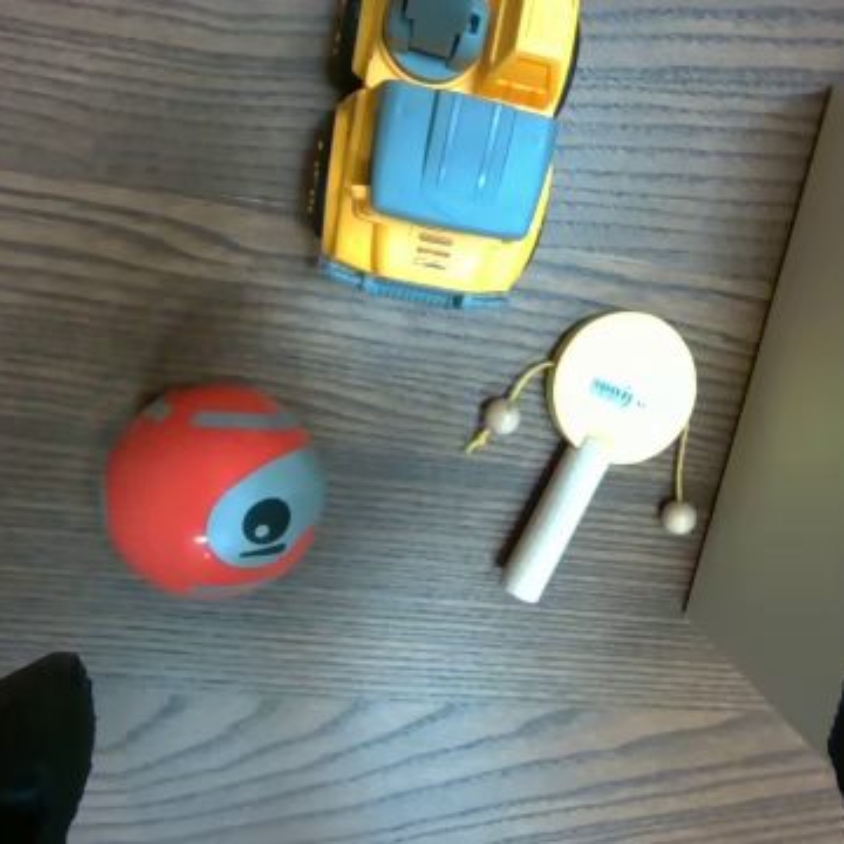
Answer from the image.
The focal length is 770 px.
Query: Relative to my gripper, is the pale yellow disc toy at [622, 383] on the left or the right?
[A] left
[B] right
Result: B
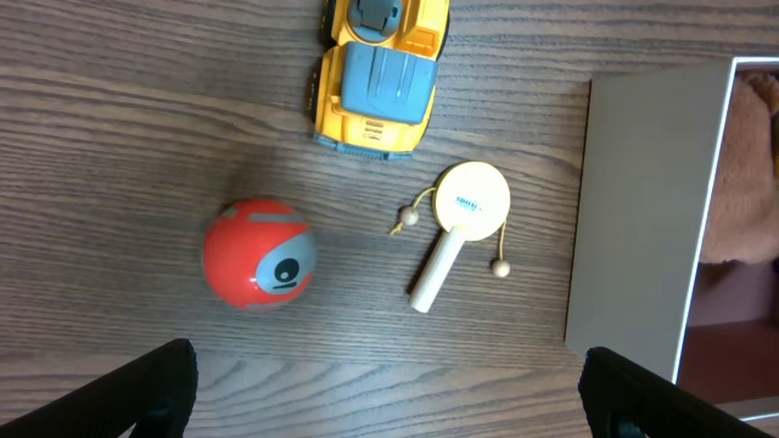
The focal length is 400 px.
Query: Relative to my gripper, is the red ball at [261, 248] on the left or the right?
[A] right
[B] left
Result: B
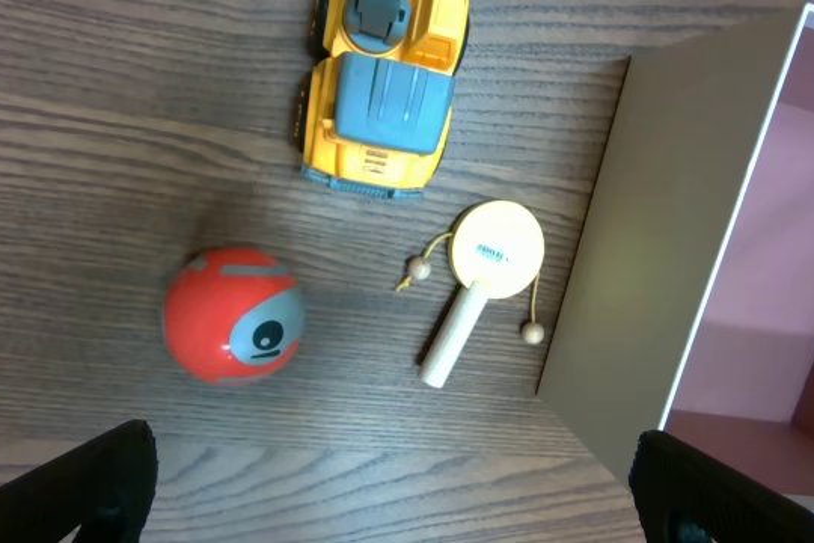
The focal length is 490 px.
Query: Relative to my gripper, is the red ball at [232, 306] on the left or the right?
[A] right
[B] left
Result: B
